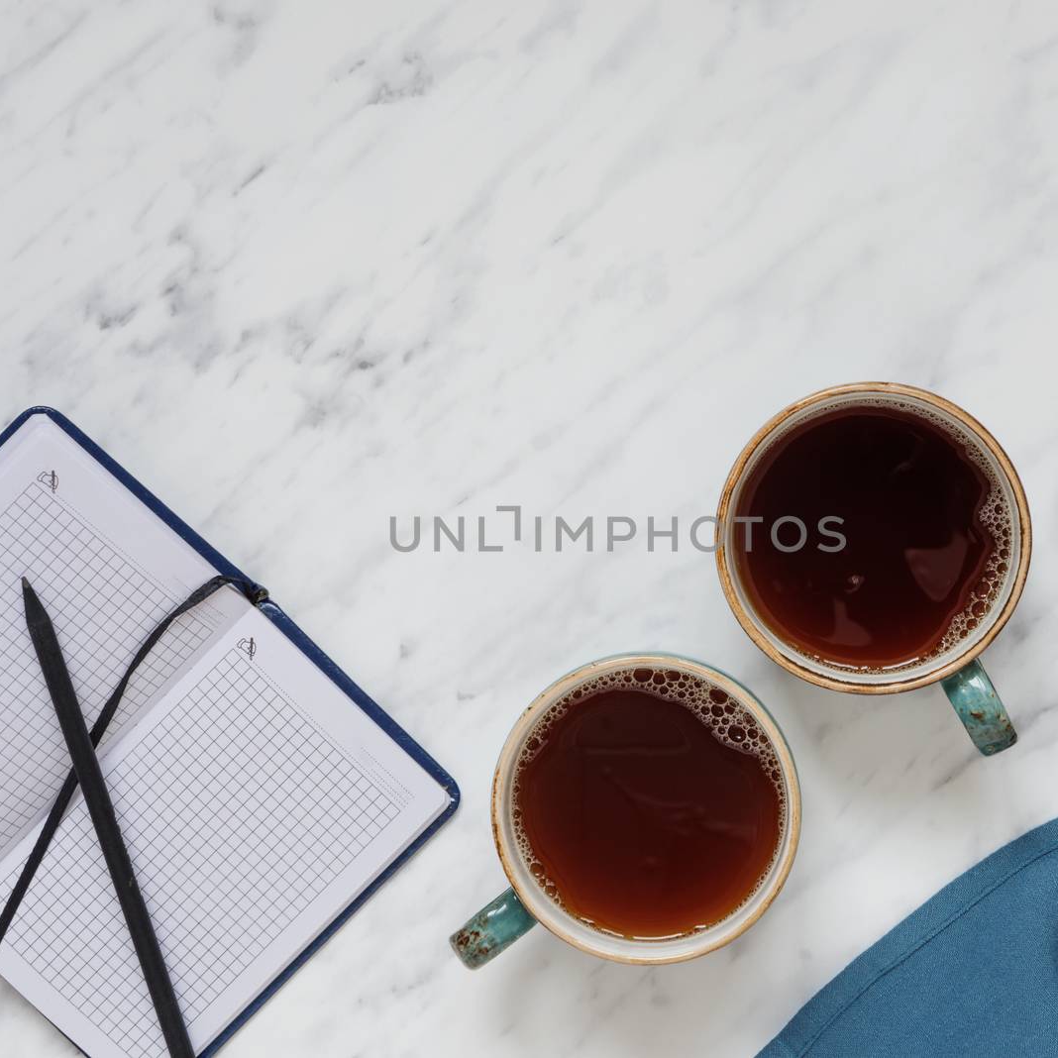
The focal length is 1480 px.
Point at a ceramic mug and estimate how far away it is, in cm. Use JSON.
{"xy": [949, 661], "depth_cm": 39.0}
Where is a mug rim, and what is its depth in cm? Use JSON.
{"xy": [800, 661], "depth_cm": 39.3}
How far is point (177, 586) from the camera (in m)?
0.43
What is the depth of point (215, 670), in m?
0.43
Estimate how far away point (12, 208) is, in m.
0.43
